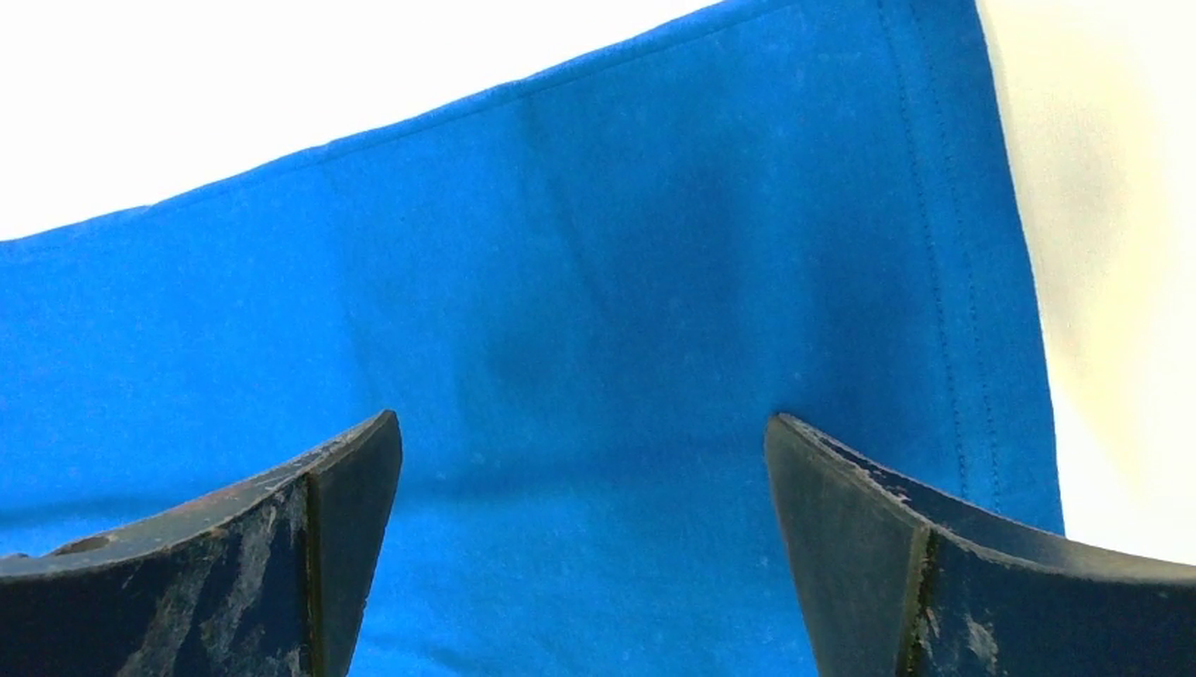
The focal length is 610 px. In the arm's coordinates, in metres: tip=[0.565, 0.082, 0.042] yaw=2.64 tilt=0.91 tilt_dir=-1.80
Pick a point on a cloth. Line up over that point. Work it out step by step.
Cloth: at (683, 240)
Going straight down, the gripper lands at: (602, 418)
Gap right in the image ≈ 0.022 m
Gap up in the image ≈ 0.046 m
Image right, in the arm's axes = (cos(yaw), sin(yaw)) = (cos(2.64), sin(2.64)) = (-0.877, 0.481)
Image up, in the arm's axes = (-sin(yaw), cos(yaw)) = (-0.481, -0.877)
Move = gap right × image right + gap up × image up = 0.022 × (-0.877, 0.481) + 0.046 × (-0.481, -0.877) = (-0.041, -0.030) m
New position = tip + move = (0.565, 0.082) + (-0.041, -0.030) = (0.524, 0.052) m
Distance to move = √((-0.041)² + (-0.030)²) = 0.051 m
Lined up before moving (within 0.02 m)? 0.051 ≥ 0.02, so no
